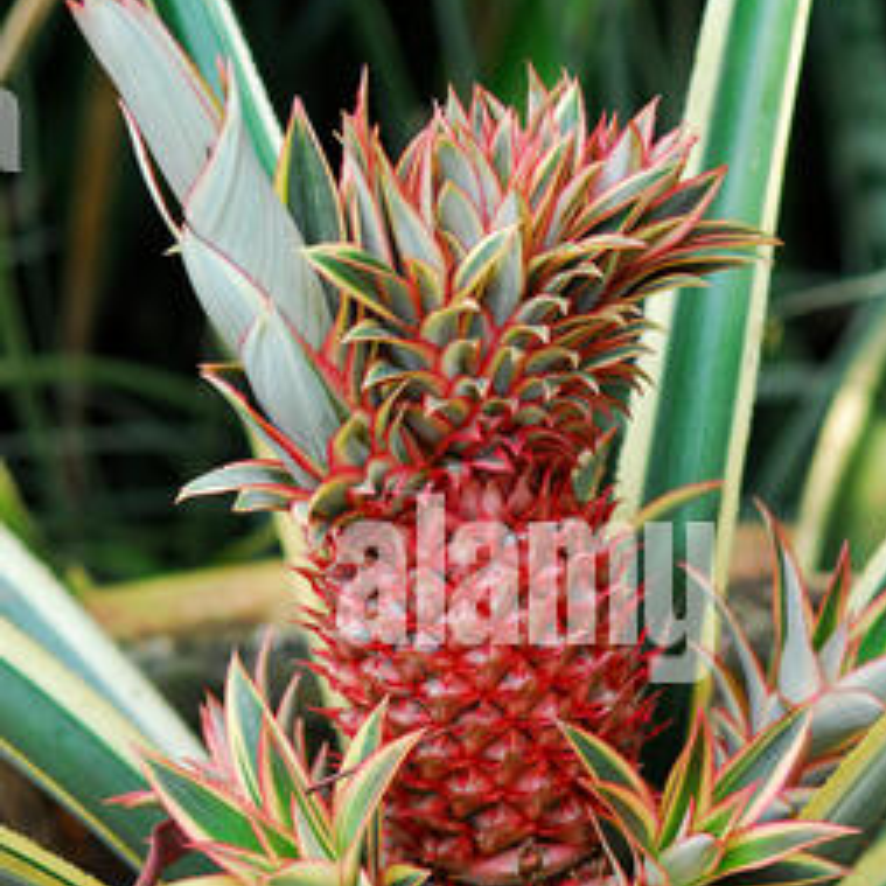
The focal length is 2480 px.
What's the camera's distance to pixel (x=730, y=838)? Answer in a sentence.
The depth is 68.1 cm.
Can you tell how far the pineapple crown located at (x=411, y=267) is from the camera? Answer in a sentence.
The pineapple crown located at (x=411, y=267) sits about 64.9 cm away.
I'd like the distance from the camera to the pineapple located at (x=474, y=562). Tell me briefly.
Maybe 68.0 cm.
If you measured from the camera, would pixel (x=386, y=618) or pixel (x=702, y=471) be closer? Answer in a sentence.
Pixel (x=386, y=618) is the nearer one.
